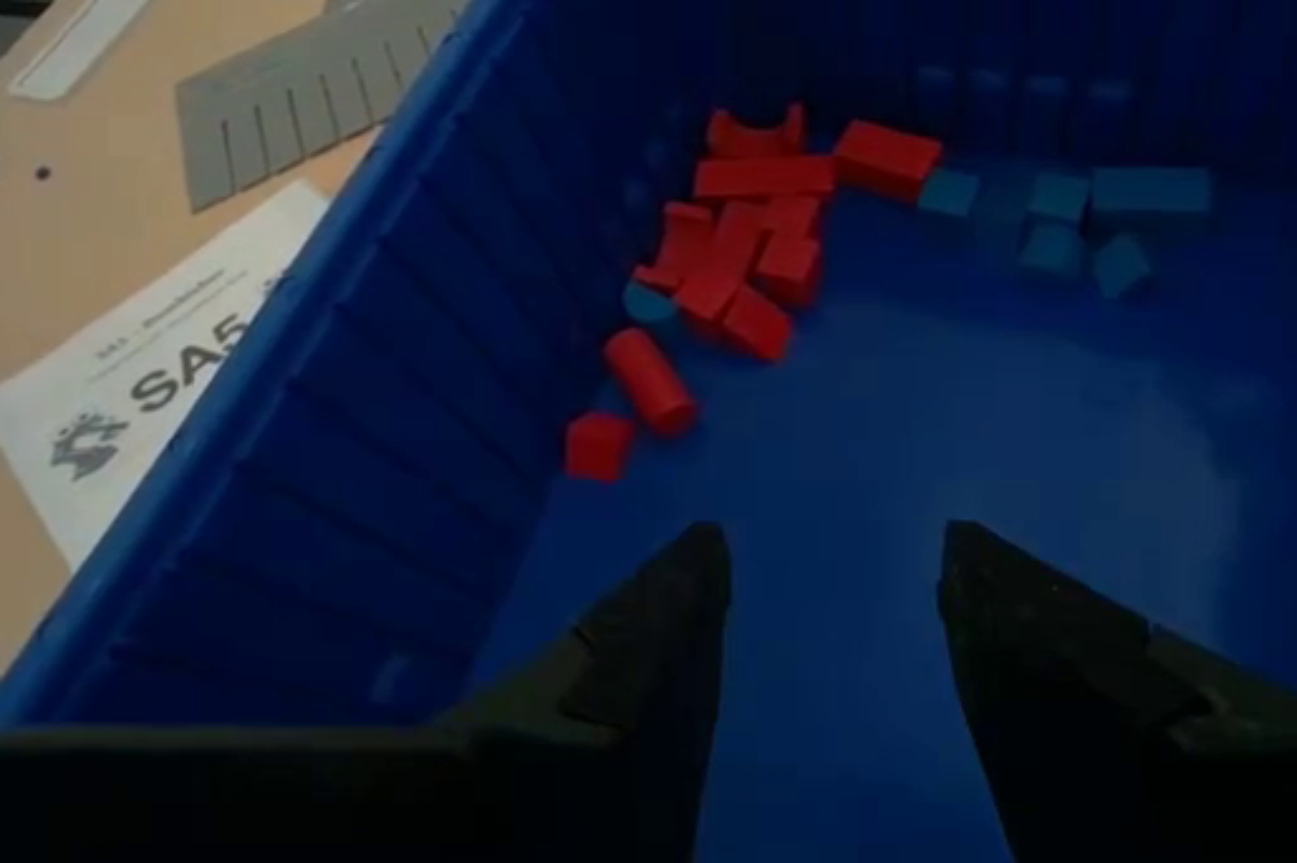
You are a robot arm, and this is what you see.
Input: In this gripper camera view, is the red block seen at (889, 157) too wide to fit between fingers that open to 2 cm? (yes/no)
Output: yes
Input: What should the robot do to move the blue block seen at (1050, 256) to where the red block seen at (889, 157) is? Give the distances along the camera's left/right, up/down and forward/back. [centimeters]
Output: 8.5 to the left, 6.6 up, 3.4 forward
